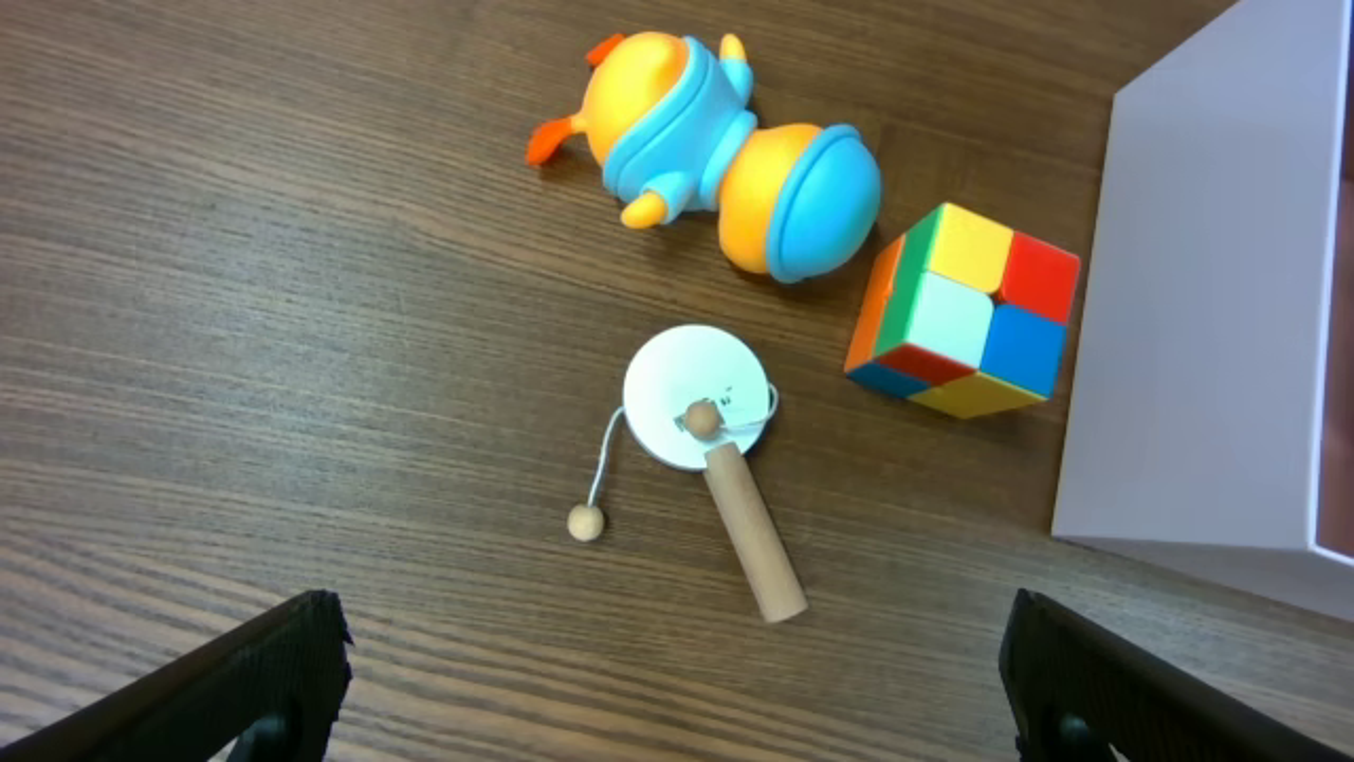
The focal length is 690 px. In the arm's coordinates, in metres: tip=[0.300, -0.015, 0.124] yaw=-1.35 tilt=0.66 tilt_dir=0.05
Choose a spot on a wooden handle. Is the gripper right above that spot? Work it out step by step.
Wooden handle: pixel (769, 570)
Where the gripper would land: (621, 563)
Offset right in the picture ≈ 0.046 m
Offset up in the picture ≈ -0.001 m
Picture right, in the arm's axes = (cos(yaw), sin(yaw)) = (cos(-1.35), sin(-1.35)) = (0.219, -0.976)
Picture up, in the arm's axes = (-sin(yaw), cos(yaw)) = (0.976, 0.219)
Move = offset right · picture right + offset up · picture up = 0.046 · (0.219, -0.976) + (-0.001) · (0.976, 0.219) = (0.009, -0.045) m
New position = tip + move = (0.300, -0.015) + (0.009, -0.045) = (0.309, -0.060) m
Length of the move = √(0.009² + (-0.045)²) = 0.046 m
Lined up (within 0.02 m)? 0.046 ≥ 0.02, so no
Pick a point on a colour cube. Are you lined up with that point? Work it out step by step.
Colour cube: pixel (961, 329)
Where the gripper would land: (621, 563)
Offset right in the picture ≈ 0.099 m
Offset up in the picture ≈ 0.071 m
Picture right, in the arm's axes = (cos(yaw), sin(yaw)) = (cos(-1.35), sin(-1.35)) = (0.219, -0.976)
Picture up, in the arm's axes = (-sin(yaw), cos(yaw)) = (0.976, 0.219)
Move = offset right · picture right + offset up · picture up = 0.099 · (0.219, -0.976) + 0.071 · (0.976, 0.219) = (0.091, -0.081) m
New position = tip + move = (0.300, -0.015) + (0.091, -0.081) = (0.391, -0.096) m
Length of the move = √(0.091² + (-0.081)²) = 0.122 m
Lined up (within 0.02 m)? 0.122 ≥ 0.02, so no
